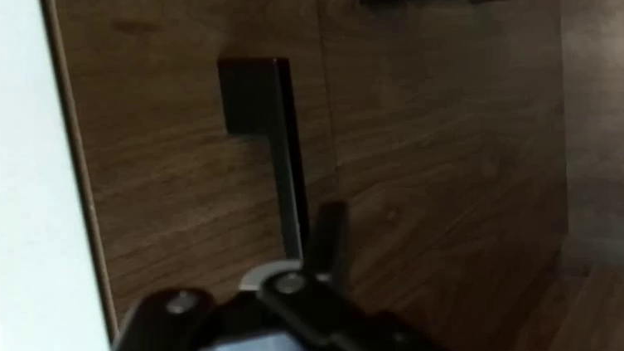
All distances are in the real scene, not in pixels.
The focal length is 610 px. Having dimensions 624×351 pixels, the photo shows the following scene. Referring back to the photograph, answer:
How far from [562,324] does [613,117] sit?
349 mm

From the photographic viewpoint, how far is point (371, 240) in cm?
40.2

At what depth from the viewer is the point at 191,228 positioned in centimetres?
26.9

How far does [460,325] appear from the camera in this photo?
0.538 m

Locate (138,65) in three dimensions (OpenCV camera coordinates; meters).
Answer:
(-0.066, -0.042, 0.246)

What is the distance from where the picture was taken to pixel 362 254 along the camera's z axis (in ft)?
1.294

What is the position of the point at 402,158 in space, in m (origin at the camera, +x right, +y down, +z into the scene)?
(0.065, -0.012, 0.435)

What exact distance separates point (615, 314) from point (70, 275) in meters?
0.664

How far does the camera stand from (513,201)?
650 millimetres

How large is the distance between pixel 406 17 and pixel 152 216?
0.257 meters

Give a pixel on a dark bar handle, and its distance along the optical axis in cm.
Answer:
(263, 110), 26.9 cm

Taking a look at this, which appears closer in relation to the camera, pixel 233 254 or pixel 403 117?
pixel 233 254

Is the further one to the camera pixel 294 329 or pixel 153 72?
pixel 153 72

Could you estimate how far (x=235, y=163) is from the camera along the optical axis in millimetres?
290

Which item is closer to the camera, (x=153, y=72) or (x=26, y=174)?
(x=26, y=174)

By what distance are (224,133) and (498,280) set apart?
43.0 centimetres

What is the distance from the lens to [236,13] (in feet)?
0.945

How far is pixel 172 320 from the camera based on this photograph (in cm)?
10.8
